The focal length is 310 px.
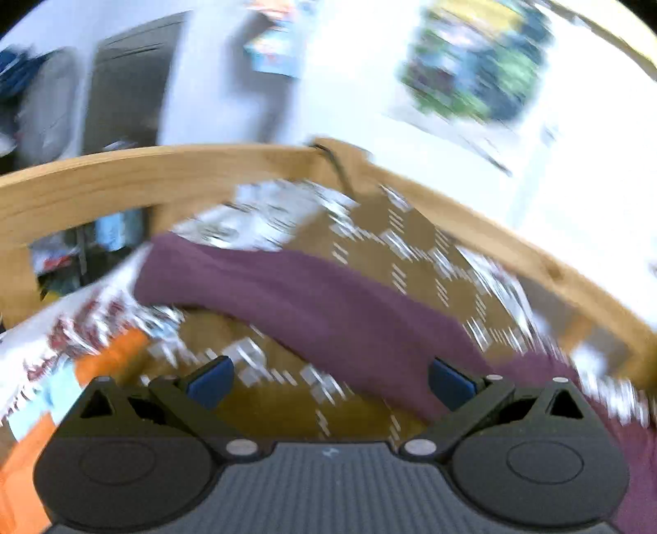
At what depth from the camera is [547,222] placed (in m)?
0.440

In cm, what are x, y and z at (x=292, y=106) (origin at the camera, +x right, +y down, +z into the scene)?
(-8.5, -38.6, 57.1)

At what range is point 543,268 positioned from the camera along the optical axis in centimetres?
41.8

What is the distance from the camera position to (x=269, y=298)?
0.225m

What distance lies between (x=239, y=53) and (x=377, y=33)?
35.3cm

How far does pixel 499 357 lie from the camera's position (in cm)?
34.7

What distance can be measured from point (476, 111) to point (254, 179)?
1.293 ft

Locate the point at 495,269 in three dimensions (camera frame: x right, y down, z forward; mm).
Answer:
(269, -27, 449)

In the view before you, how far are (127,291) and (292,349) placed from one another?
0.139m

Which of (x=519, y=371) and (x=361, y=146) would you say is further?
(x=361, y=146)

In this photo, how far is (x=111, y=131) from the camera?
0.700 m

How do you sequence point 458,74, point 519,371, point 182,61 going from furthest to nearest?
point 182,61
point 458,74
point 519,371

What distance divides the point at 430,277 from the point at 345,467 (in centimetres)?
31.3

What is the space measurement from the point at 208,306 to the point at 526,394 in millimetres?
192

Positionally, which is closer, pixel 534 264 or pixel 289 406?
pixel 289 406

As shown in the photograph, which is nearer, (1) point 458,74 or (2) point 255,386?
(2) point 255,386

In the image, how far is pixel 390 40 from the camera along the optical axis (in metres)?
0.432

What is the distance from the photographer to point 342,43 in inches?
18.55

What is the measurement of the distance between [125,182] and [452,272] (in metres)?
0.376

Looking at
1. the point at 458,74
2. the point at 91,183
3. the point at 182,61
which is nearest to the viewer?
the point at 91,183

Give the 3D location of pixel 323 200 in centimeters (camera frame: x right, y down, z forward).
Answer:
(-1.0, -10.8, 37.7)

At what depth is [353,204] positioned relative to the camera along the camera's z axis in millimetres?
323

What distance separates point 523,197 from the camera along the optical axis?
17.64 inches
